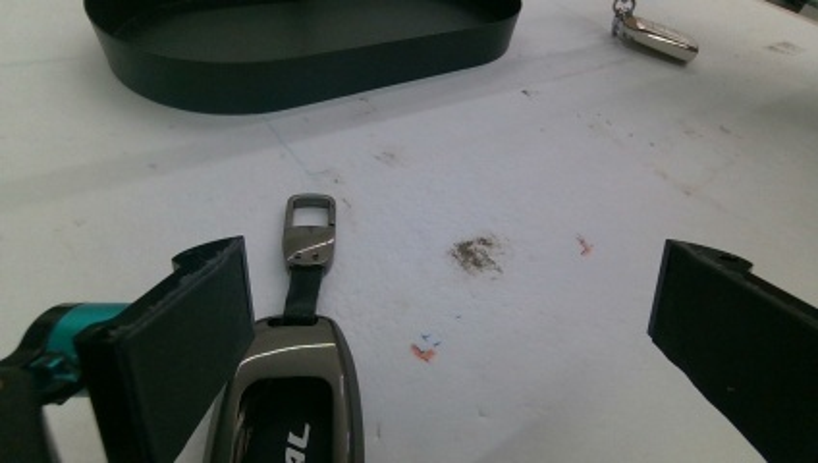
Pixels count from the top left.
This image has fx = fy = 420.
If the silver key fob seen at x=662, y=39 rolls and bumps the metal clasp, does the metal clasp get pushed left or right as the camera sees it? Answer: left
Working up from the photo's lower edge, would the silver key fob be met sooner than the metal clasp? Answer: no
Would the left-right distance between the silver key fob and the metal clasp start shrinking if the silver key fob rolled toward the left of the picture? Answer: yes
